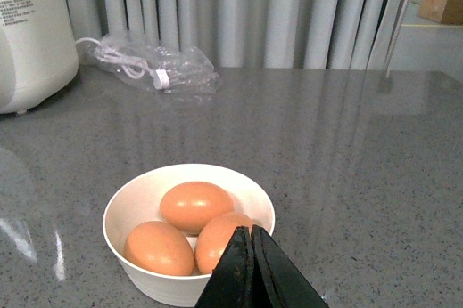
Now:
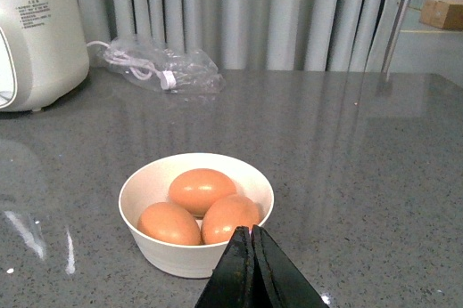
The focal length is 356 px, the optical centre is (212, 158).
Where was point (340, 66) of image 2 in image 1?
[341, 64]
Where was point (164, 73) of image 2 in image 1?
[157, 72]
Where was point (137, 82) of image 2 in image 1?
[129, 81]
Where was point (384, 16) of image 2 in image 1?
[386, 12]
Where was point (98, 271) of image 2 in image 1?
[81, 299]
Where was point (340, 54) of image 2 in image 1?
[341, 51]
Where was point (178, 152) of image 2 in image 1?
[172, 159]
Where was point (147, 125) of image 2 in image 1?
[139, 128]
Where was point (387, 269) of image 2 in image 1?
[399, 294]
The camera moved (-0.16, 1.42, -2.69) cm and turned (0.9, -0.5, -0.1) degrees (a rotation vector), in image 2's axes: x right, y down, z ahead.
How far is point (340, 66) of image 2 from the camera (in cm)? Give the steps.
Same point in image 1: (341, 64)
Lens distortion: small
With the camera's turn undone = (341, 64) rotated by (-0.9, 0.5, 0.1) degrees = (344, 70)
Shift in x = 344 - 340 = 4 px, too small to triangulate
Depth ≈ 72.9 cm
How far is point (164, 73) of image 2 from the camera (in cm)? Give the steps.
Same point in image 1: (157, 72)
Lens distortion: small
With the camera's turn undone = (157, 72) rotated by (-0.9, 0.5, 0.1) degrees = (161, 78)
Shift in y = 78 - 73 = 5 px, too small to triangulate
Depth ≈ 60.0 cm
